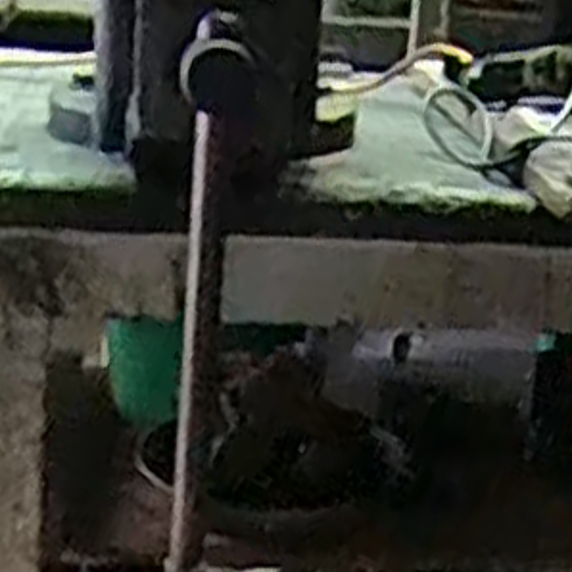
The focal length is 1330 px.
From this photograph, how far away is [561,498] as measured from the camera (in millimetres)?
1329

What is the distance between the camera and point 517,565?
1.382 meters

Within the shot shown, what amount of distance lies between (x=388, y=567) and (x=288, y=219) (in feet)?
1.939

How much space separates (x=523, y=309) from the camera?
98.9 cm

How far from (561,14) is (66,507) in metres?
0.650

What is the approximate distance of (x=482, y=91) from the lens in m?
1.214

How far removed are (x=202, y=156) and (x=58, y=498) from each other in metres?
0.613

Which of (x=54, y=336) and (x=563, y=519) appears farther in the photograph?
(x=563, y=519)

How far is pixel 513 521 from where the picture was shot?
1357 millimetres

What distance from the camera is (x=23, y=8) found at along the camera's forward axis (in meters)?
2.000

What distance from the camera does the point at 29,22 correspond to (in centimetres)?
204.7

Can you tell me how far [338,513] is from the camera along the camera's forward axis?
1.390 m

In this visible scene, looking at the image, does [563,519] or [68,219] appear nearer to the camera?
[68,219]

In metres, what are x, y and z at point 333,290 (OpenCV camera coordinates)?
(0.034, 0.004, 0.977)

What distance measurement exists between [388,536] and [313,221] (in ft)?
1.786

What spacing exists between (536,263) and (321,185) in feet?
0.556

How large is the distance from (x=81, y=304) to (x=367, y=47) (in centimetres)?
61.9

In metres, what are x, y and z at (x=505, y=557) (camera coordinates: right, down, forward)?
(0.223, 0.277, 1.369)

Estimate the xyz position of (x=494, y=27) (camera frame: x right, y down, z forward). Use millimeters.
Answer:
(190, -236, 1230)

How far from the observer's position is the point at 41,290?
37.97 inches
